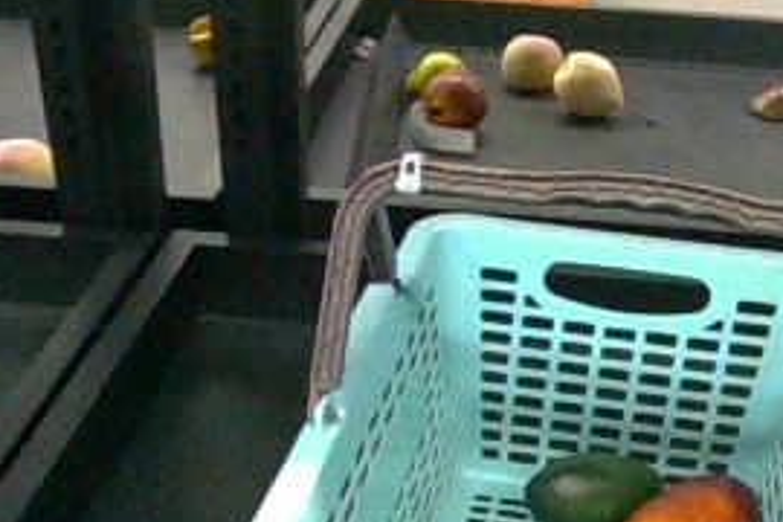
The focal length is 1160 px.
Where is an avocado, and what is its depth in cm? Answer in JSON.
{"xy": [584, 494], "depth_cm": 75.9}
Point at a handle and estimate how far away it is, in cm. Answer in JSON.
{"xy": [358, 233], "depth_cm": 56.2}
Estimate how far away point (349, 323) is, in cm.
62.5
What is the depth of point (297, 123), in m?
1.002
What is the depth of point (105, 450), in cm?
83.7
